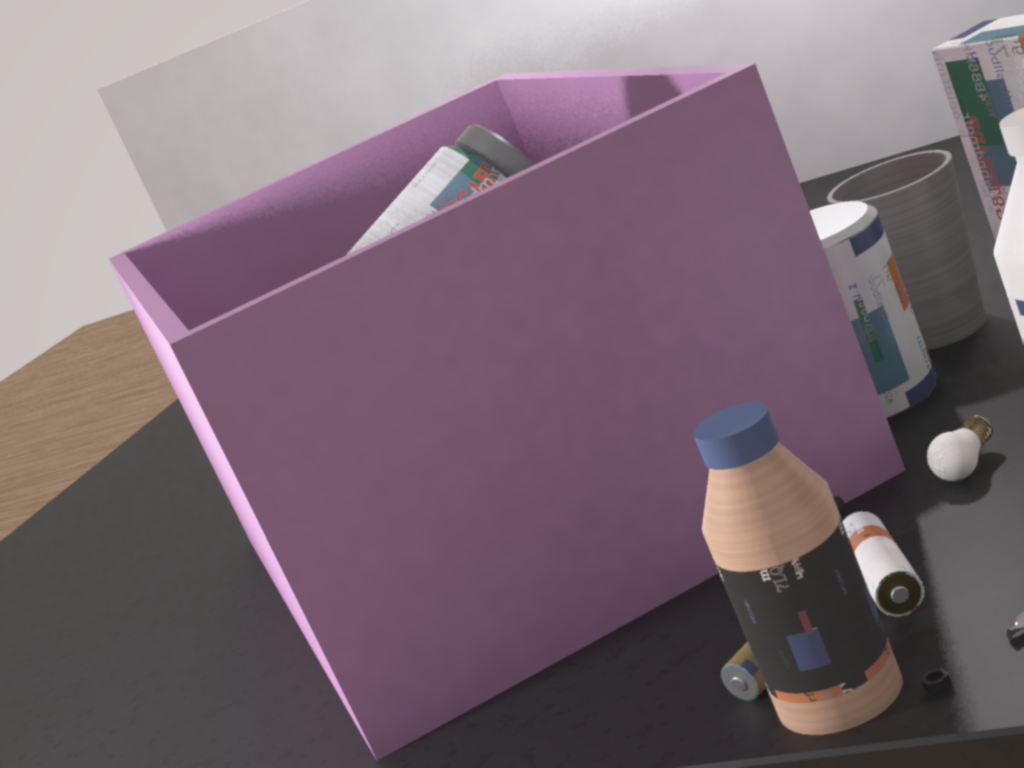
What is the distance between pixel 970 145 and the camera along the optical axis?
0.852 m

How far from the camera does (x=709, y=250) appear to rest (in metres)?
0.781

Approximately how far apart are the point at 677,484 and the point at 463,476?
108 millimetres

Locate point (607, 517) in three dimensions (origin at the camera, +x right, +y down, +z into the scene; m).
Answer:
(0.046, 0.064, 0.788)

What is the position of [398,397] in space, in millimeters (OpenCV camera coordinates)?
(-51, 6, 748)

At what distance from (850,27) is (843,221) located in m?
0.562

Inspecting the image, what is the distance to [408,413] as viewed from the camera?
0.750 meters

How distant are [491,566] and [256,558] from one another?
37.8cm

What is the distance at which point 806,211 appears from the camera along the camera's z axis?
2.601 ft

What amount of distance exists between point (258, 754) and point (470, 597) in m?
0.150

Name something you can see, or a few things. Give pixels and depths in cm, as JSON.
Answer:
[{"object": "cup", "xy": [925, 240], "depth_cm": 94.0}, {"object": "battery", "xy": [883, 565], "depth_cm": 70.4}]

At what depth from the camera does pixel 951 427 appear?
2.814 feet

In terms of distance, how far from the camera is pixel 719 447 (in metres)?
0.618

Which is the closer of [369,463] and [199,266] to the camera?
[369,463]

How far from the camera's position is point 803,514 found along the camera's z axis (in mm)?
617

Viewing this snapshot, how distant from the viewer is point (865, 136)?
1.423 metres

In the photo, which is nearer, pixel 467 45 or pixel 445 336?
pixel 445 336

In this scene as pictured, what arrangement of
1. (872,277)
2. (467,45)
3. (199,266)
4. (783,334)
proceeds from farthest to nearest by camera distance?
1. (467,45)
2. (199,266)
3. (872,277)
4. (783,334)
